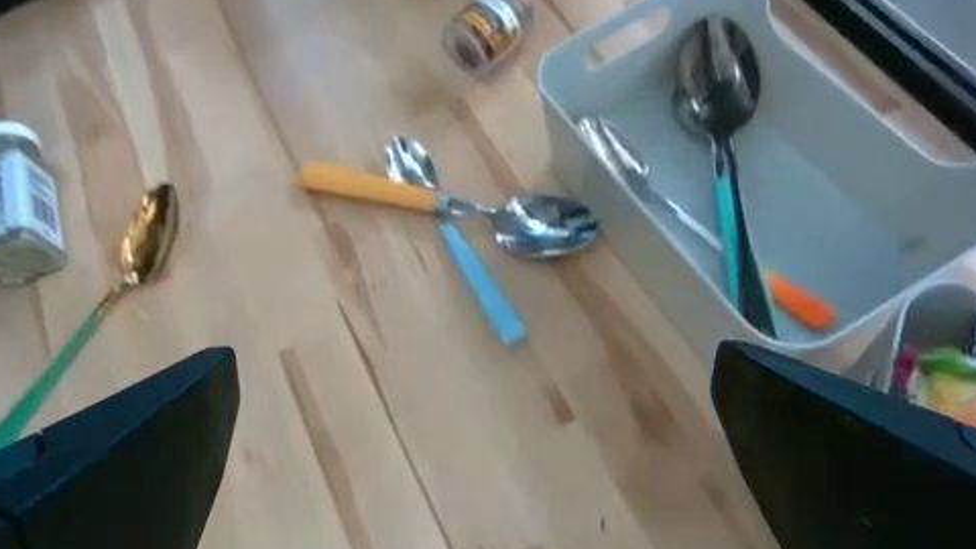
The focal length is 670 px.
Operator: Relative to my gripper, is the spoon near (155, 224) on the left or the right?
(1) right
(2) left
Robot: 2
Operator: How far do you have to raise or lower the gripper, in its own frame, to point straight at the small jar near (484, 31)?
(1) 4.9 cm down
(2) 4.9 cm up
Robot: 2
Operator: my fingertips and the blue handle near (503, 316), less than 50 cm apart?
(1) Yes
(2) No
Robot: 1
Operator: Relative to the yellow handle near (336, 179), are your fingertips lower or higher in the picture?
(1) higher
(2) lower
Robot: 2
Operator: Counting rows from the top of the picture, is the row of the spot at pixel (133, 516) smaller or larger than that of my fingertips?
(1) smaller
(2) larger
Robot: 2
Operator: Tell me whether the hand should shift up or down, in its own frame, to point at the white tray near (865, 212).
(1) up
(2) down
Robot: 2
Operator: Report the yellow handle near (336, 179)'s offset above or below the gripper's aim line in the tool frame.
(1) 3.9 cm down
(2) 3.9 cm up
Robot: 1
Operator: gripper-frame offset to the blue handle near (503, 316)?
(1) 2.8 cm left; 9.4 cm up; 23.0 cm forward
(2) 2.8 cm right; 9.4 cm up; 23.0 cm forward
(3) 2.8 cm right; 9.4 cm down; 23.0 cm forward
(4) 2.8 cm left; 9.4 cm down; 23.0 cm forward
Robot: 3
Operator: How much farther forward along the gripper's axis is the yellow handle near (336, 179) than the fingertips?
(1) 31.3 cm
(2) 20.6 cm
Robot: 1
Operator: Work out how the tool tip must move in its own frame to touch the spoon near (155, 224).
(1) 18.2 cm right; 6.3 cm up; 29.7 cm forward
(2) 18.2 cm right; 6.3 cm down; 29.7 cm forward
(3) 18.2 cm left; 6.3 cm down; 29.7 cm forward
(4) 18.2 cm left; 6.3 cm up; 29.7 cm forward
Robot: 3
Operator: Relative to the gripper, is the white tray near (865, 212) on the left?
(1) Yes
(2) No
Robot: 2
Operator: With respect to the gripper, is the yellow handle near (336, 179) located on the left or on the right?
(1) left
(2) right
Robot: 1
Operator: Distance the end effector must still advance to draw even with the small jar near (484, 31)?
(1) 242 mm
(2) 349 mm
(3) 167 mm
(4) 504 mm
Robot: 2
